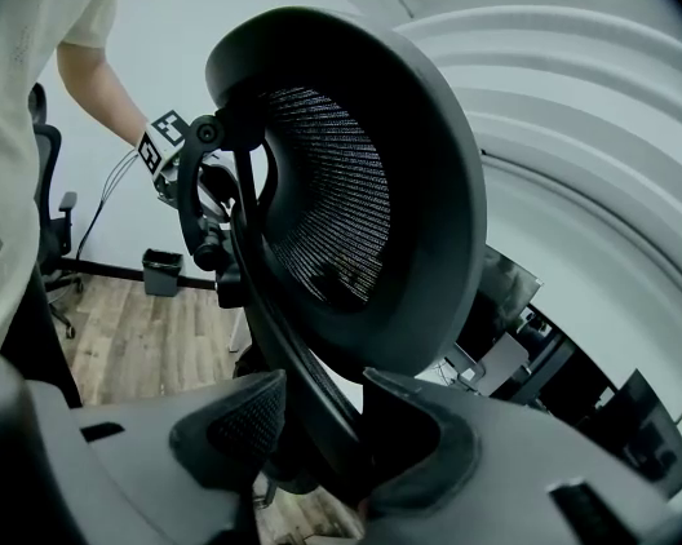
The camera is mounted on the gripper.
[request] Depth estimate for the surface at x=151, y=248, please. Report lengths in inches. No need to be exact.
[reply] About 39 inches.
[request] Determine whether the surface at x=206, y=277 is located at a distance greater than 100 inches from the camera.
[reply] no
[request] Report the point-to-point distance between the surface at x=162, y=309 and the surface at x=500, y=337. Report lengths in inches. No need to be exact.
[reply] Around 71 inches.
